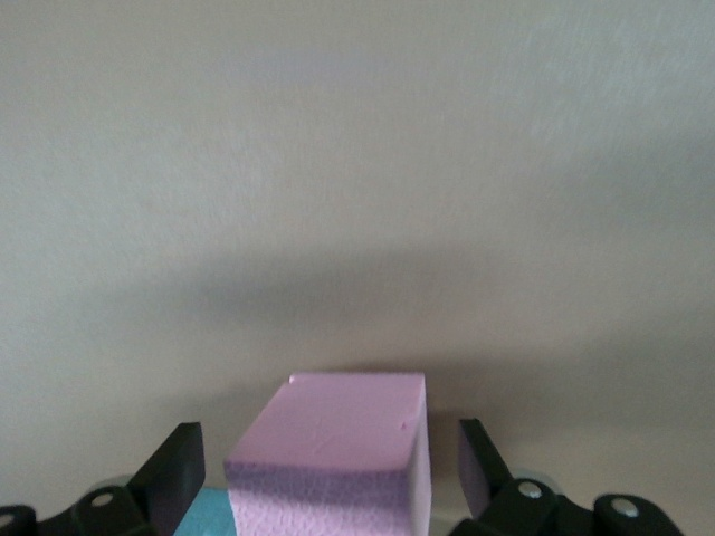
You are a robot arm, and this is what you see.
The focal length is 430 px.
Depth difference? the point at (x=142, y=284) vs. the point at (x=425, y=434). Use a full sentence.

Relative to the camera, the point at (x=142, y=284) is deeper than the point at (x=425, y=434) by 3.0 cm.

What is the range offset of the point at (x=6, y=176) behind the pink block at pixel (x=336, y=447)? Use a full sentence.

Taking the pink block at pixel (x=336, y=447) as the reference, the point at (x=6, y=176) is farther away by 7.2 cm.

Measure the straight-line distance from the point at (x=6, y=176) to the point at (x=142, y=284). Use a full sentence.

The distance of the point at (x=6, y=176) from the point at (x=142, y=284) is about 8.8 cm.

How far does the point at (x=15, y=281) lie from the point of view of this shot? Use a full sentence.

The point at (x=15, y=281) has a depth from the camera of 22.4 cm.

Can you tell how far the point at (x=580, y=27) is from the camera? Use a full sentence.

Seen from the camera, the point at (x=580, y=27) lies at a depth of 14.8 cm.

I want to know how far the point at (x=333, y=164) is from the pink block at pixel (x=336, y=447). Use a full sentence.

A string stretched from the point at (x=333, y=164) to the pink block at pixel (x=336, y=447) would measure 10.6 cm.

Camera-to-point at (x=333, y=164) range? Use a full sentence.

The distance from the camera to the point at (x=333, y=164) is 17.6 cm.

